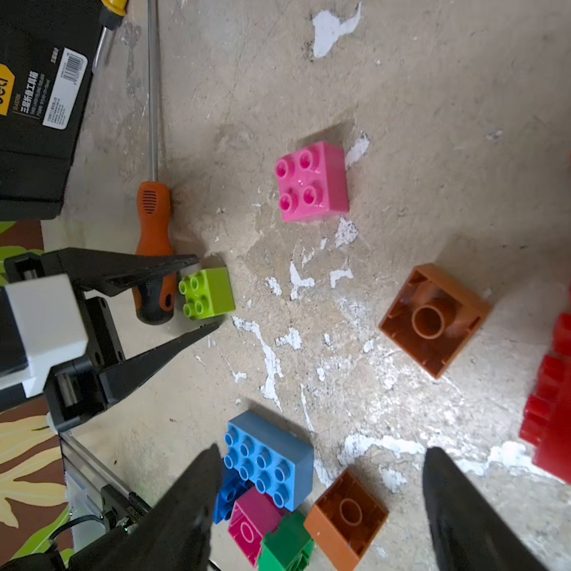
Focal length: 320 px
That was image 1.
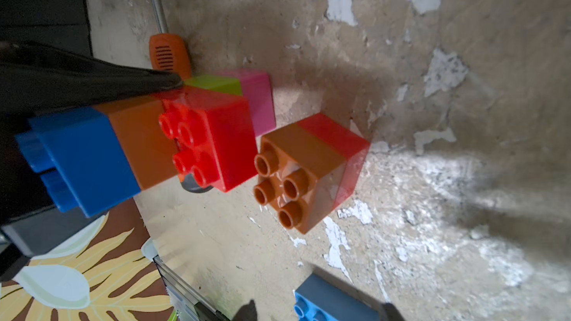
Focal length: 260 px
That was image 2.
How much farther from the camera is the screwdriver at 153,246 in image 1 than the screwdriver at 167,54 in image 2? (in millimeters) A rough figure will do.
80 millimeters
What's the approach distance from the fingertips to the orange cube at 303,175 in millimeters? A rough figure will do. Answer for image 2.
24 millimeters
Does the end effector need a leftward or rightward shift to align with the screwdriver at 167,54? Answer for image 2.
Left
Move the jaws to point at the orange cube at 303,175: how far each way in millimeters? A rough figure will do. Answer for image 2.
Left 5 millimeters and up 42 millimeters
